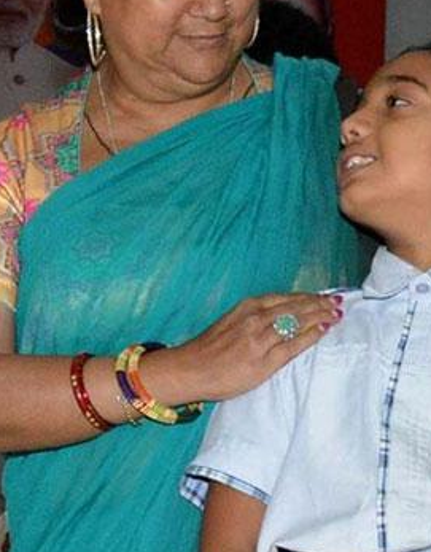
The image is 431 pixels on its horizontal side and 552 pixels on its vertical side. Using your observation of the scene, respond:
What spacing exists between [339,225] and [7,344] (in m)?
0.40

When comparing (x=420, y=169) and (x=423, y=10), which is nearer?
(x=420, y=169)

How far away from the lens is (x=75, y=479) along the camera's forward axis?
2340 millimetres

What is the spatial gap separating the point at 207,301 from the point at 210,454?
223 mm

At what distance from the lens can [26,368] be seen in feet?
7.42

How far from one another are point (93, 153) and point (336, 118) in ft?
0.94

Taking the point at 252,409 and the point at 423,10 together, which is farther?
the point at 423,10

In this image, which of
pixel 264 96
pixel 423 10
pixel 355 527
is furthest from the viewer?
pixel 423 10

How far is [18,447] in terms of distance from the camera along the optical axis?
2.30 m

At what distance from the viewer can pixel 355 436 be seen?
2.13m

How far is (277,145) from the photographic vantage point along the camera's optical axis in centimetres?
241

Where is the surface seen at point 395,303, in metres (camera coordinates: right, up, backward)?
(0.19, -0.03, -2.21)

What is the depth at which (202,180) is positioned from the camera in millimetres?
2402

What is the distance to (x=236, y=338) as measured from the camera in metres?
2.19

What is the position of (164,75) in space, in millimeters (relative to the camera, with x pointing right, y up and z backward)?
(-58, 229, -2416)

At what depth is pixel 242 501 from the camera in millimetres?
2158

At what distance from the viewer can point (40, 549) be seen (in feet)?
7.75

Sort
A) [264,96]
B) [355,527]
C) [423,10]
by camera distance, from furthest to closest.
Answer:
[423,10]
[264,96]
[355,527]

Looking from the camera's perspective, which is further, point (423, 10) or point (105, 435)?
point (423, 10)

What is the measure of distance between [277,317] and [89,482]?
31 centimetres

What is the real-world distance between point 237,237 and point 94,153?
0.73 ft

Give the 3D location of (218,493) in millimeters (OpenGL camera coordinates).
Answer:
(3, -225, -2187)

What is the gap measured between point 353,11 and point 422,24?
201 mm
